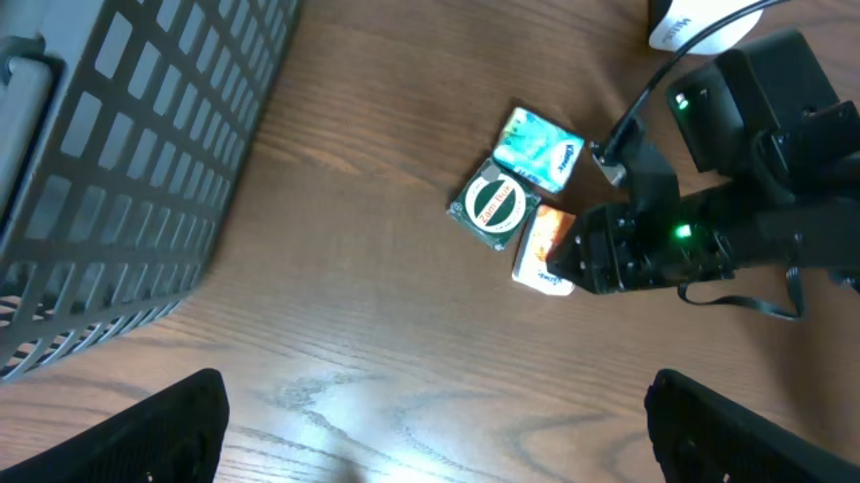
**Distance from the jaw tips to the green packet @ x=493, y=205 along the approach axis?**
around 30.4cm

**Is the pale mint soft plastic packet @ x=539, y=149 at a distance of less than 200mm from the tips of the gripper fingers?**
no

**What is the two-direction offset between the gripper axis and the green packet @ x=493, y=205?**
5.5cm to the right and 7.4cm down

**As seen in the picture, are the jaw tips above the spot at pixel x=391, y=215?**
no

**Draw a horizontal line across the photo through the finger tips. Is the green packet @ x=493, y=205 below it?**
no

